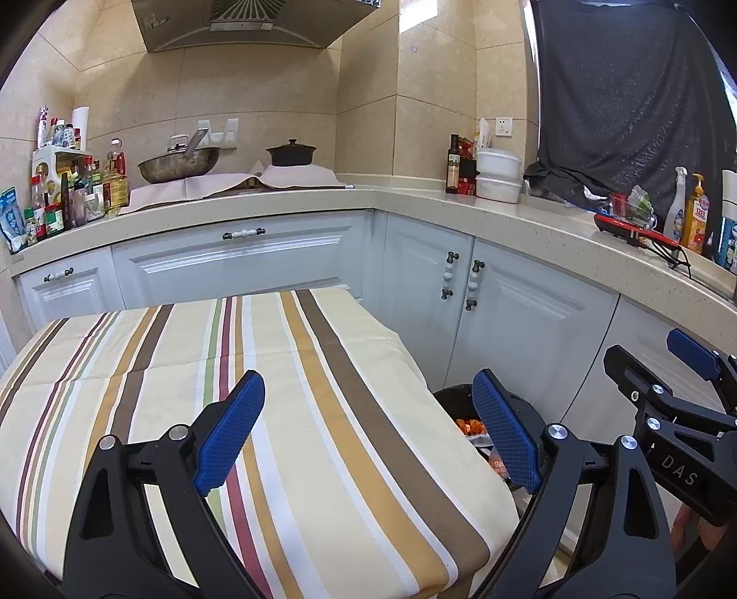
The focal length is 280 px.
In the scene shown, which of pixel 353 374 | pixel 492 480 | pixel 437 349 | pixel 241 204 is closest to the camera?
pixel 492 480

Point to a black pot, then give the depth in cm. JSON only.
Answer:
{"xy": [291, 154], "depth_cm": 91.9}

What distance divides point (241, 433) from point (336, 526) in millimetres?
146

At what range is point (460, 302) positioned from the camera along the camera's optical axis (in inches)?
26.28

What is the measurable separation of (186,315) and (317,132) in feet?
3.755

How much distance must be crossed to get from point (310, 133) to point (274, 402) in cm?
129.9

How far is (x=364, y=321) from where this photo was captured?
462mm

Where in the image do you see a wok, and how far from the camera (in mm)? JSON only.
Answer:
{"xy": [180, 166], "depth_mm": 671}

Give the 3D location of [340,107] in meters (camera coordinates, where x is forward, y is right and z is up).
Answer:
(1.162, -0.143, 0.935)

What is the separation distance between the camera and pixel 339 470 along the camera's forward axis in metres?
0.215

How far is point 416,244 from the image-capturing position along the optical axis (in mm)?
768

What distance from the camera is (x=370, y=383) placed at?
0.325 metres

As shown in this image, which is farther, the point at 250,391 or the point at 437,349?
the point at 437,349

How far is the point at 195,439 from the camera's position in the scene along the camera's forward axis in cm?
6.7

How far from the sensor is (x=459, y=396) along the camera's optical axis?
0.569 metres

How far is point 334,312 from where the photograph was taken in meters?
0.488

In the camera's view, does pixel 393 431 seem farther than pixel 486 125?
No

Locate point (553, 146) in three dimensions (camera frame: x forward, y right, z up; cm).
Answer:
(85.3, 74.2, 61.2)

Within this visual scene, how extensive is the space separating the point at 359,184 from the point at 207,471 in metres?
1.195

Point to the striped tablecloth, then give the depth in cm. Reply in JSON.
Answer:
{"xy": [161, 368], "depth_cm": 30.4}
